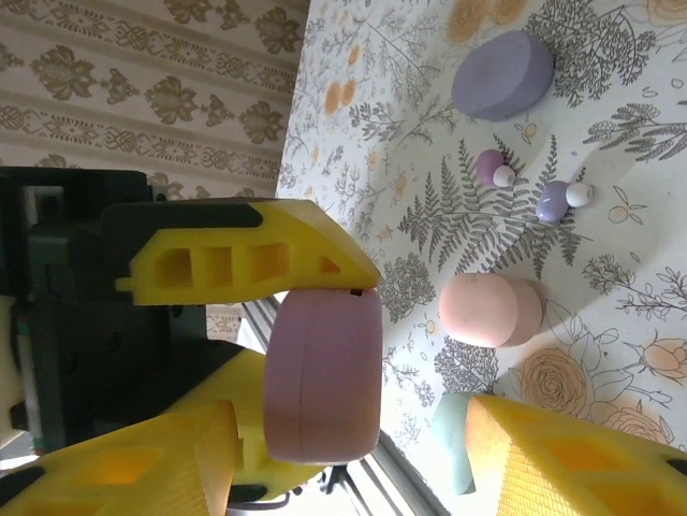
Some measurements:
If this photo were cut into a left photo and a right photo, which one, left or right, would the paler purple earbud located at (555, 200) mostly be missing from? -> Left.
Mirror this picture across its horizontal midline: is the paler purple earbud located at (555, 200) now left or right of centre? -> Right.
